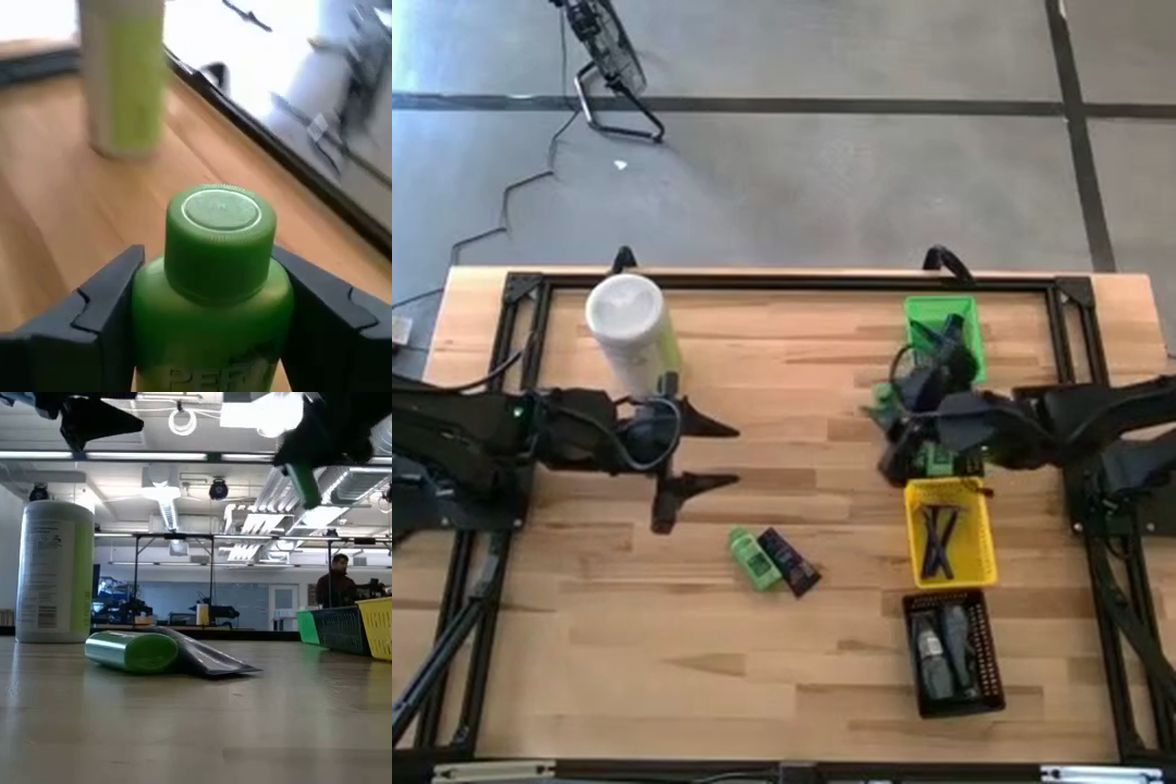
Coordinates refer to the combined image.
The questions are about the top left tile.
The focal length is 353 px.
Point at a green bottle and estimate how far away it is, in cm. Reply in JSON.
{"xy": [216, 267], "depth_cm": 6.4}
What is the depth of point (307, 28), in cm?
311.5
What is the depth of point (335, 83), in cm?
241.0
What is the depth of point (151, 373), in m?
0.08
